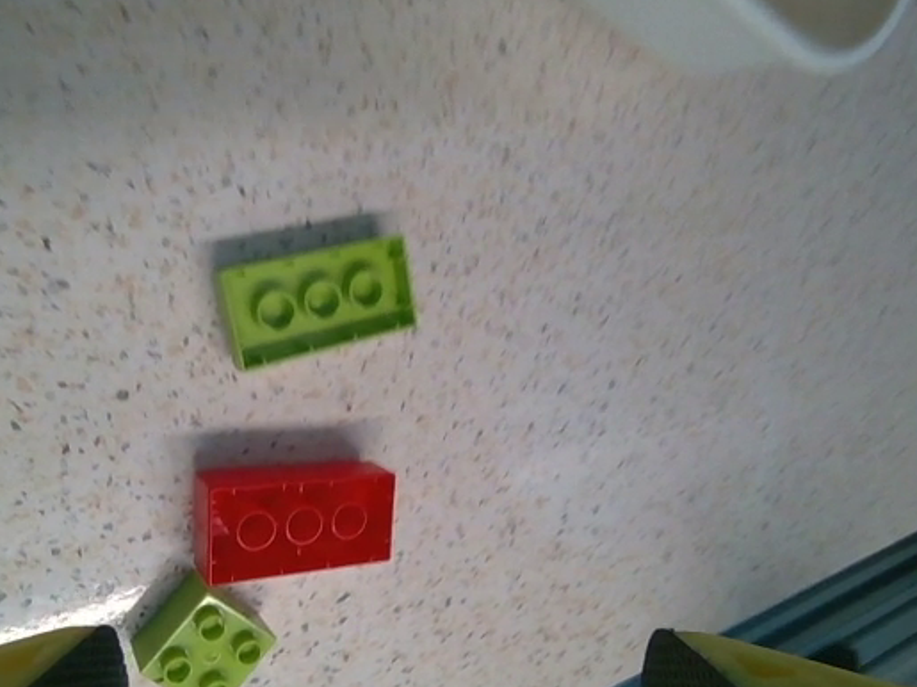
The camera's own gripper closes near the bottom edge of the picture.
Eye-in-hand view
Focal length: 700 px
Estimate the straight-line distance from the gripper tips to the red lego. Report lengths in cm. 12.9cm
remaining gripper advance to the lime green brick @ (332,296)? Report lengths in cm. 15.1cm
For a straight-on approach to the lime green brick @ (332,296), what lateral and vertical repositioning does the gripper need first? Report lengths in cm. left 1.8cm; up 0.3cm
